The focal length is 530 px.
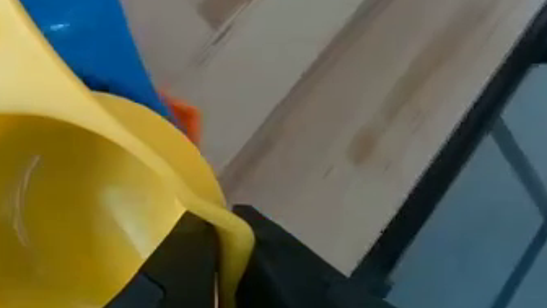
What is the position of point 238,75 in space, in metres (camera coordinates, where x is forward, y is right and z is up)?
(0.223, -0.015, 0.033)

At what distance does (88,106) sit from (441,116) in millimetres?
250

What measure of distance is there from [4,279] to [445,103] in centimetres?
24.8

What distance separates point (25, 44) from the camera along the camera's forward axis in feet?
0.260

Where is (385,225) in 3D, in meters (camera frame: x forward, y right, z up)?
(0.287, 0.055, -0.037)

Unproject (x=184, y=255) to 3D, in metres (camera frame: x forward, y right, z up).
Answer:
(0.080, -0.014, -0.016)

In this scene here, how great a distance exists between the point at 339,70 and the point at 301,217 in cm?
7.1

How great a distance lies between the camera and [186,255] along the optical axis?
8.0cm

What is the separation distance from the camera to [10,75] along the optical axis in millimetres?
80

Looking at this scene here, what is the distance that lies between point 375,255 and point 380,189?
34 millimetres

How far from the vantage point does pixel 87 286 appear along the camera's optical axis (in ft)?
0.403

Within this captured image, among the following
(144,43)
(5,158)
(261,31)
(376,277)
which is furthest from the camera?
(376,277)

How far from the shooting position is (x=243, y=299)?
9.0cm

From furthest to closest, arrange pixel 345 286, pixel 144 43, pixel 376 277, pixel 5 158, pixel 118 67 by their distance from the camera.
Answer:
pixel 376 277
pixel 144 43
pixel 118 67
pixel 5 158
pixel 345 286

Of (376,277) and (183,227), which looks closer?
(183,227)

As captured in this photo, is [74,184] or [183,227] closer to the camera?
[183,227]

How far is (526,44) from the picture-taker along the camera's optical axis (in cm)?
33.5

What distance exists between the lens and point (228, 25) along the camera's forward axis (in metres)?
0.217

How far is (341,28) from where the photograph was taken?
0.253m

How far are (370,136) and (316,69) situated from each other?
0.048 meters

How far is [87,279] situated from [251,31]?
13.5 cm

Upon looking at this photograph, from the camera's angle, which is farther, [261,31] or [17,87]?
[261,31]

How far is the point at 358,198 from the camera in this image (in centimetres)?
27.4
